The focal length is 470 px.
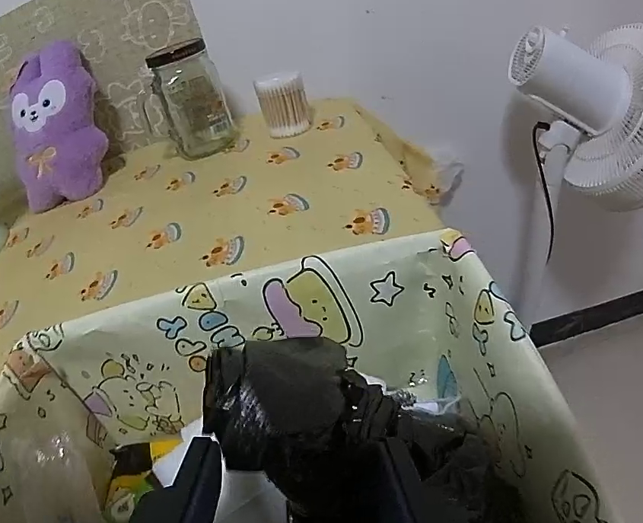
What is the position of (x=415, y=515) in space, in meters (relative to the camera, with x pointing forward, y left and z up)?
(0.082, -0.019, -0.049)

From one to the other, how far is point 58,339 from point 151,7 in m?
0.546

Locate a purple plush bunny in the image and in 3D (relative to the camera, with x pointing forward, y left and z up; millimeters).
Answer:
(56, 129), at (510, 327, 178)

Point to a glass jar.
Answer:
(197,99)

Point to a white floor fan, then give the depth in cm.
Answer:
(619, 114), 51.6 cm

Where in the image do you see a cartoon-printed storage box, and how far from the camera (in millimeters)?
(376,274), 180 millimeters

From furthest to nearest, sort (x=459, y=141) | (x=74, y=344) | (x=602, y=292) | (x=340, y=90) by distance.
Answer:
(x=602, y=292) > (x=459, y=141) > (x=340, y=90) > (x=74, y=344)

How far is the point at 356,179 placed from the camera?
0.437 metres

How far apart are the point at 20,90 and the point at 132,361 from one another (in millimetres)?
532

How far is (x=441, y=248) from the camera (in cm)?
18.0

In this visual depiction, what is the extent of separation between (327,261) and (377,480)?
9.0 cm

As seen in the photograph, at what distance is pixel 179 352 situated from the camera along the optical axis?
18.5cm

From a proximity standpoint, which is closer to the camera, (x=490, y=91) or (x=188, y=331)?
(x=188, y=331)

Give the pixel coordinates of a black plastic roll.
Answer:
(292, 396)

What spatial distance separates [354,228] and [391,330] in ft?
0.607

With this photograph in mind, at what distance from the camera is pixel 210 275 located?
35.6 centimetres

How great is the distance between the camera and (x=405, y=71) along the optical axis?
0.664 metres

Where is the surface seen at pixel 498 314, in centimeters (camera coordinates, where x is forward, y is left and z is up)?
(14.2, -5.7, -1.6)

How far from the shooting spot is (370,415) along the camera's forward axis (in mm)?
117

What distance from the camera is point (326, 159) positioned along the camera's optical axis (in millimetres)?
484

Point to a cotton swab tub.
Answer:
(284, 103)

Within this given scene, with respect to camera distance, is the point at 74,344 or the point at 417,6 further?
the point at 417,6

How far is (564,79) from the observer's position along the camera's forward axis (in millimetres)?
509
